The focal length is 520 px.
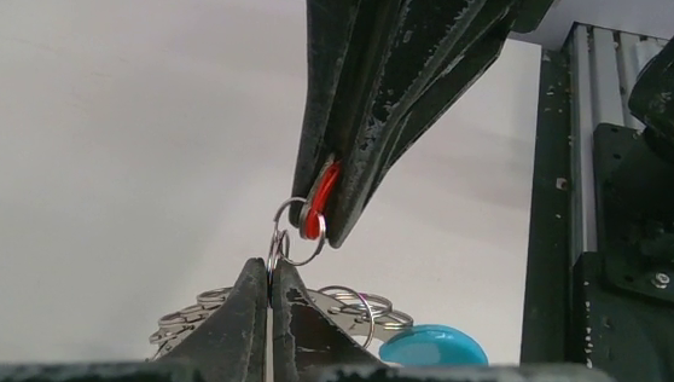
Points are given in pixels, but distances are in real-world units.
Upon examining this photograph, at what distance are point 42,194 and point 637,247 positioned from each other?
1.515 ft

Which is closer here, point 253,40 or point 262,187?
point 262,187

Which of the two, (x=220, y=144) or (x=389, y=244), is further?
(x=220, y=144)

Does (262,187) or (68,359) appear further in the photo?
(262,187)

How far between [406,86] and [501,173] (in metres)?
0.381

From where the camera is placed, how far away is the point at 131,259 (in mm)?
368

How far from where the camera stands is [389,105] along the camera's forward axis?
118mm

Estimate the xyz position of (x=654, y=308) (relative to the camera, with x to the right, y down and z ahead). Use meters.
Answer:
(0.217, 0.082, 0.379)

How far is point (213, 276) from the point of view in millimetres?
365

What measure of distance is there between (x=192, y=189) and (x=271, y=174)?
68 mm

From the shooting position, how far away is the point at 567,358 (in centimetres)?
35.6

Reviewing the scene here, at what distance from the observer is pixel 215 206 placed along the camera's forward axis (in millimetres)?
414

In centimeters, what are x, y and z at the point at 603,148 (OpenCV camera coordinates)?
(23.2, -3.7, 48.7)

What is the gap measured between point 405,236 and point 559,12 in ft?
1.392

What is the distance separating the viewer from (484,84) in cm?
57.5

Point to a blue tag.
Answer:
[434,345]

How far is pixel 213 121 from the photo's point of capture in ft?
1.608

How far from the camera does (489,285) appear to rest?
38.6 cm
